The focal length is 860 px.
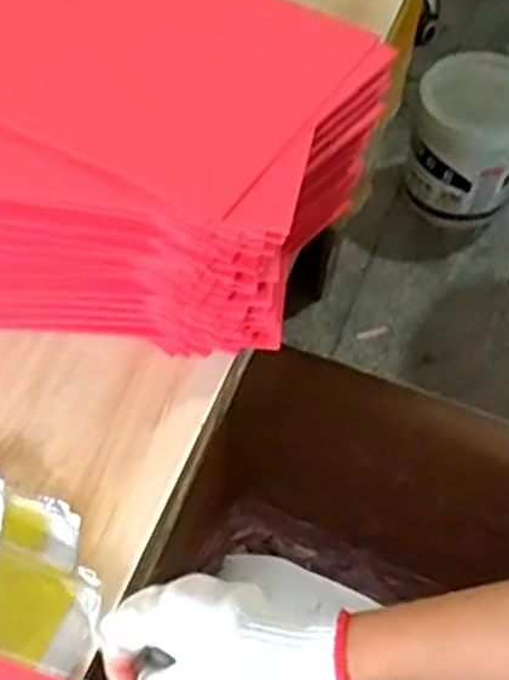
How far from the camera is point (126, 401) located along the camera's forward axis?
0.579 meters

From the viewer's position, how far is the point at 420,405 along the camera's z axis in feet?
3.341

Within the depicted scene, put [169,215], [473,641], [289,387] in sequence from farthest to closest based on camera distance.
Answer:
[289,387], [169,215], [473,641]

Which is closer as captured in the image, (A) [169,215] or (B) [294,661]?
(B) [294,661]

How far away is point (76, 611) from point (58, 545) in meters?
0.043

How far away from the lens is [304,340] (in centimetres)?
165.9

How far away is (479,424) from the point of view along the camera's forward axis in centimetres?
101.2

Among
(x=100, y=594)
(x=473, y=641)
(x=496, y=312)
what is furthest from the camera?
(x=496, y=312)

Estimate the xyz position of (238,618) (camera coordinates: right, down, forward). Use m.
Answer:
(-0.007, 0.145, 0.434)

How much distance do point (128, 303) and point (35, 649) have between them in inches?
9.57

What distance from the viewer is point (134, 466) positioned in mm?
549

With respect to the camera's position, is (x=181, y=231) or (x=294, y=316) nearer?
(x=181, y=231)

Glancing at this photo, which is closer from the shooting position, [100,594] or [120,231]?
[100,594]

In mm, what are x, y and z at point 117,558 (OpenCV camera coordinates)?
(-83, 132, 504)

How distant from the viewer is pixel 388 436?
3.389 ft

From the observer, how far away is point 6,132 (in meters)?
0.561

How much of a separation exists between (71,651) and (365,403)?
613mm

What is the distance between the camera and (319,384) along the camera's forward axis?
1.028m

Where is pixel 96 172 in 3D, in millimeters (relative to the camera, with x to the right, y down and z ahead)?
(-98, -101, 546)

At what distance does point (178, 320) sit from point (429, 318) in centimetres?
105.6

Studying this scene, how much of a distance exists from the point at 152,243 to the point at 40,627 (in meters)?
0.245

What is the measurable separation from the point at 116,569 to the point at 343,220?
1346mm

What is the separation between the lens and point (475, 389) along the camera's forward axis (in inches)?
64.15
